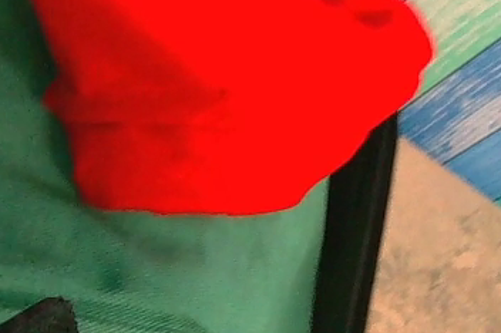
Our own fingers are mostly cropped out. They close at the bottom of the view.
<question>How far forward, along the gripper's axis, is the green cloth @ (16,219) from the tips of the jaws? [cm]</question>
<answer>7.8</answer>
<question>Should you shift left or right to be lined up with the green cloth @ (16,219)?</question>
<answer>left</answer>
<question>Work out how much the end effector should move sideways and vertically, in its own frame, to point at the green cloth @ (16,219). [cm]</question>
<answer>9.9 to the left; 3.5 down</answer>
